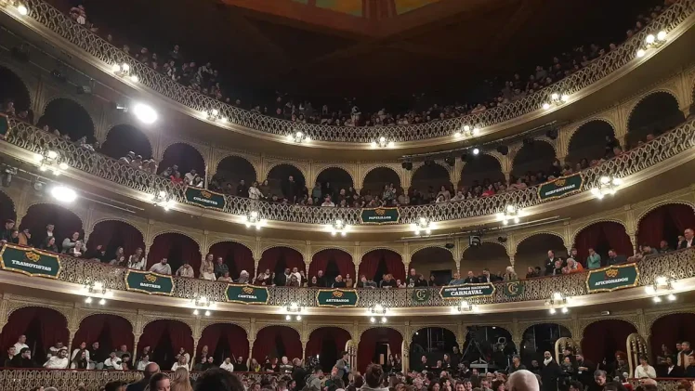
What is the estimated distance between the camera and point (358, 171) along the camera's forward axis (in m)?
23.3

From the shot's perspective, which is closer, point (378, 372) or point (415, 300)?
point (378, 372)

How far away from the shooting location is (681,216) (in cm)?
1565

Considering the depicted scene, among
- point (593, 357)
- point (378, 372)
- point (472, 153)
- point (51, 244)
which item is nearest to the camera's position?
point (378, 372)

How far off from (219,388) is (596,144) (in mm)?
20402

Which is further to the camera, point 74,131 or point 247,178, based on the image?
point 247,178

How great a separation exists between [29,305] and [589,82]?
18.6 metres

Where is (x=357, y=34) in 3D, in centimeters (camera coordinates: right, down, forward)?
(39, -637, 2100)

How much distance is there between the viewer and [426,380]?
12.8 metres

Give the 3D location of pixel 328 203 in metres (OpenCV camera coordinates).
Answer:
(-0.78, 0.34, 21.78)

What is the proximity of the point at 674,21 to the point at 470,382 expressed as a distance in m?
10.7

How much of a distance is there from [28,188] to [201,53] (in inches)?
390

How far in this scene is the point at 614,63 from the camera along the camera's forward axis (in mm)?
16203

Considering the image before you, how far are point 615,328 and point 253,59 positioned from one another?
58.2ft

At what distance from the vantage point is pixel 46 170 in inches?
583

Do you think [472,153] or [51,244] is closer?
[51,244]

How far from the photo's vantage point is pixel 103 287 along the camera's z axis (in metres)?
15.7

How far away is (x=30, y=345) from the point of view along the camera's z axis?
53.1 ft

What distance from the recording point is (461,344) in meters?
20.5

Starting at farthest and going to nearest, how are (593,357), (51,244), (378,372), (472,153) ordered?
(472,153) → (593,357) → (51,244) → (378,372)

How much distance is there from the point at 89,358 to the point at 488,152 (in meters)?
16.2

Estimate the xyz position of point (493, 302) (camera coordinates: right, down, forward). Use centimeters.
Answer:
(506, 369, 1831)

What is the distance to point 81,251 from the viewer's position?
16281 mm
